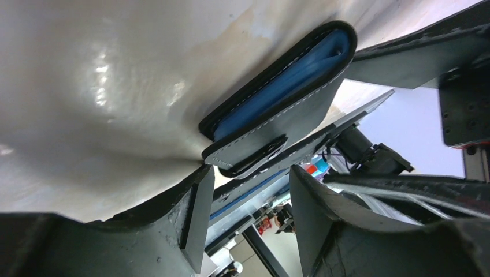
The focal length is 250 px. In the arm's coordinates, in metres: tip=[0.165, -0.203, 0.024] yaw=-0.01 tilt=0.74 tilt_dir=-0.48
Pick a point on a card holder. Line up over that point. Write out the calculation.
Card holder: pixel (271, 113)
Going straight down, the gripper lands at: (249, 170)
Error right in the picture ≈ 0.010 m
Error up in the picture ≈ 0.059 m
Picture right, in the arm's axes = (cos(yaw), sin(yaw)) = (cos(-0.01), sin(-0.01)) = (1.000, -0.010)
Picture up, in the arm's axes = (-sin(yaw), cos(yaw)) = (0.010, 1.000)
Move = error right * picture right + error up * picture up = 0.010 * (1.000, -0.010) + 0.059 * (0.010, 1.000) = (0.011, 0.059) m
Goal = tip + move = (0.165, -0.203) + (0.011, 0.059) = (0.176, -0.144) m
Length of the move = sqrt(0.011^2 + 0.059^2) = 0.060 m
Lined up to begin with (within 0.02 m)? 0.060 >= 0.02, so no
